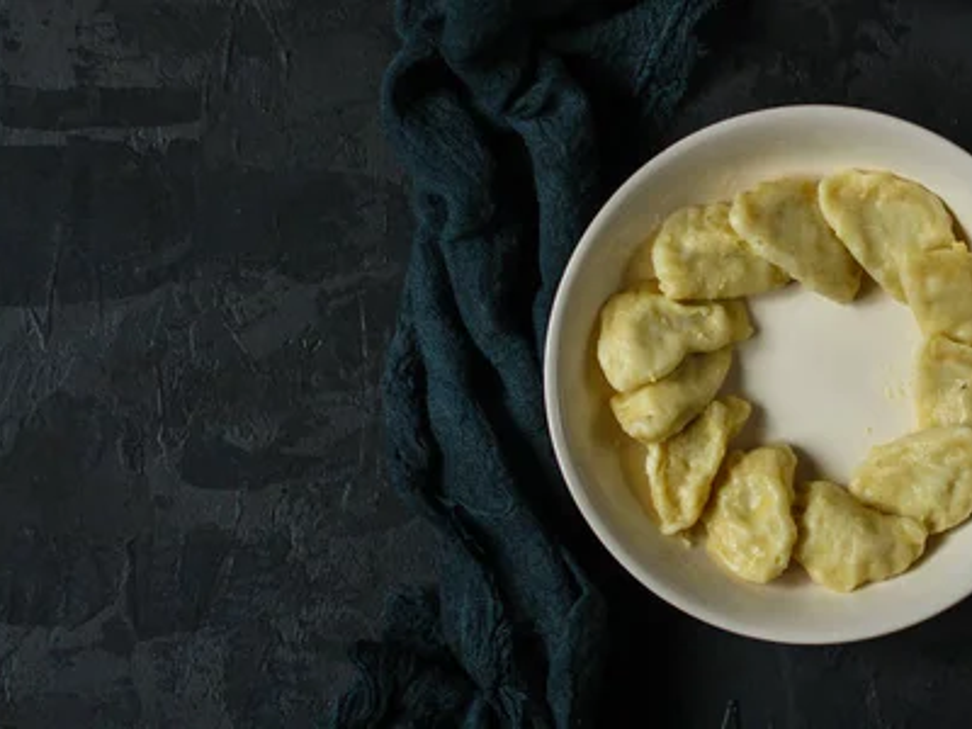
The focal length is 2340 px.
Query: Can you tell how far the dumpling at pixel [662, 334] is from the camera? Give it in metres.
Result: ~0.928 m
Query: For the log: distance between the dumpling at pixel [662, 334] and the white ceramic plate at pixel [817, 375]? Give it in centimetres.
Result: ~6.6 cm
